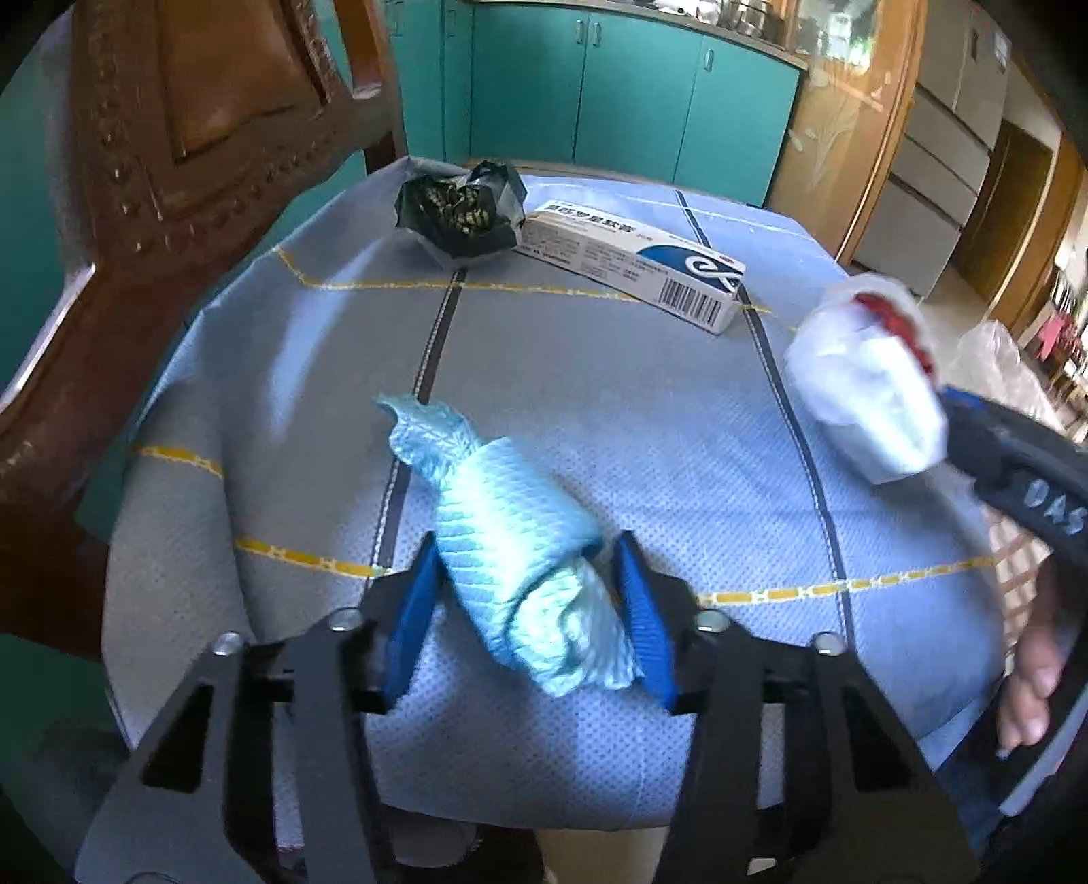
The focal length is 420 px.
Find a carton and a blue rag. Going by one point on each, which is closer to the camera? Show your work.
Carton: pixel (630, 266), depth ~ 20.4 cm
Blue rag: pixel (524, 551), depth ~ 9.5 cm
Compare the depths: 9.5 < 20.4
Answer: blue rag
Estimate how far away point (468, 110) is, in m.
1.221
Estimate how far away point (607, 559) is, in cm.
12.4
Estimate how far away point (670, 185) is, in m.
1.435
